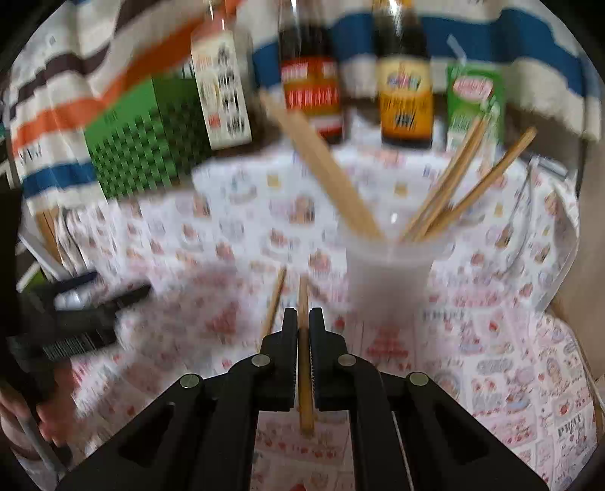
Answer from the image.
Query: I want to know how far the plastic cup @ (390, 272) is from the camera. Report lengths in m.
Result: 0.165 m or so.
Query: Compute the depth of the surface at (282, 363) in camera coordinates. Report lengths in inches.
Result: It's 3.1 in away.
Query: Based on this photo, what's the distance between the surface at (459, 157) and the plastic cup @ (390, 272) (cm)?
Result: 12.9 cm
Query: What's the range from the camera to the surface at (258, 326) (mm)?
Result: Roughly 234 mm.
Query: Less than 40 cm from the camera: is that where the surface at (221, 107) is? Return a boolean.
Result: true
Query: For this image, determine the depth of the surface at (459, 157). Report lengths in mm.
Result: Approximately 163 mm.
